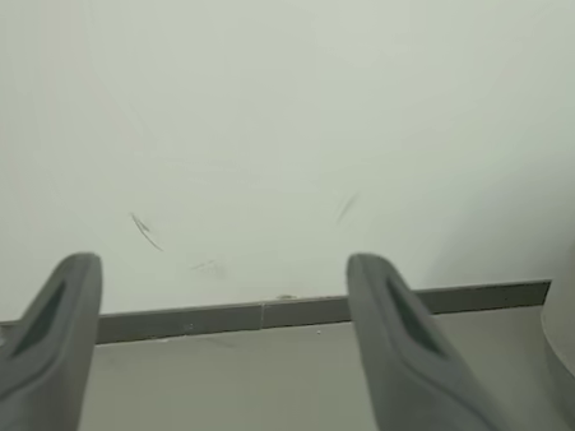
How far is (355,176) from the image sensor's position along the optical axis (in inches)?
32.88

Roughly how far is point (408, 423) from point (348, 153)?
0.739 m

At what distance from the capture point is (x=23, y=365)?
0.260 ft

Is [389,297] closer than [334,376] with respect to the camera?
Yes

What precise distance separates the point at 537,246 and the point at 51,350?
38.46 inches

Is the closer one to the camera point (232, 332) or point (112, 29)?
point (112, 29)

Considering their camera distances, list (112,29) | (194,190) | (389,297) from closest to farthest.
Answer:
(389,297)
(112,29)
(194,190)

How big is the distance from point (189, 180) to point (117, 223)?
110 millimetres

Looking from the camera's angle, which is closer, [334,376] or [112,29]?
[112,29]

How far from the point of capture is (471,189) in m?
0.887

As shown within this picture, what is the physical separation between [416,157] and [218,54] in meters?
0.300

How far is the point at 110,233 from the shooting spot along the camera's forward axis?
31.24 inches

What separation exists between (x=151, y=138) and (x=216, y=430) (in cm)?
36.9

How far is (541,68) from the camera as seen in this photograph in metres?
0.807

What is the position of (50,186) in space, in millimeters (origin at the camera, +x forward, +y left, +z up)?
(744, 291, 36)

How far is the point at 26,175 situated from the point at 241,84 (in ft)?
0.925

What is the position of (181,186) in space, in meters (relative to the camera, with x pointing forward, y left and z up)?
(0.785, 0.135, 0.037)

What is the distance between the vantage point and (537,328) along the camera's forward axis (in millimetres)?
984

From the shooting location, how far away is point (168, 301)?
870mm

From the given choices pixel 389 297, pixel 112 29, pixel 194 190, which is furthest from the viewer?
pixel 194 190

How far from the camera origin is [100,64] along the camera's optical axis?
0.687 meters

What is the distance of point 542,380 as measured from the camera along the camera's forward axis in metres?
0.883

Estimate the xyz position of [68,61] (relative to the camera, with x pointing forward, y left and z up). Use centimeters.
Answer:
(67.7, 24.4, 17.2)
